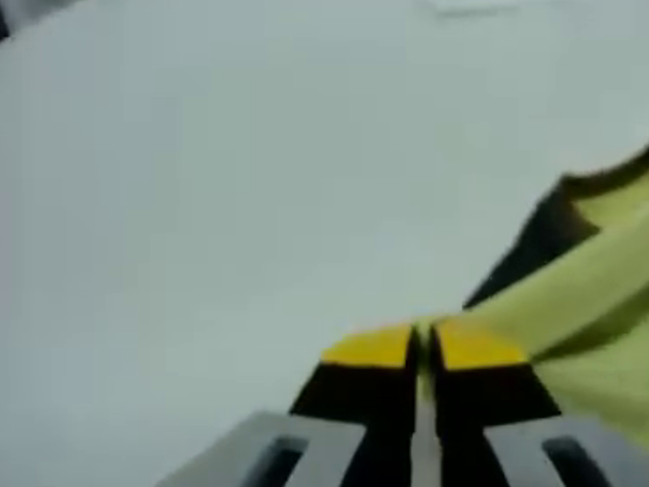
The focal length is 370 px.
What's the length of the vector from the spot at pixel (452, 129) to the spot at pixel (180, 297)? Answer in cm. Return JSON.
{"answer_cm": 22}
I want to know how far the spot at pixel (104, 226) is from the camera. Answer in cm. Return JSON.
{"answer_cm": 25}
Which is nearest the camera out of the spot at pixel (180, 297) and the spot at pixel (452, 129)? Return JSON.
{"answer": "spot at pixel (180, 297)"}
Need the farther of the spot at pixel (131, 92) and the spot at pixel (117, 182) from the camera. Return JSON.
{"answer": "spot at pixel (131, 92)"}
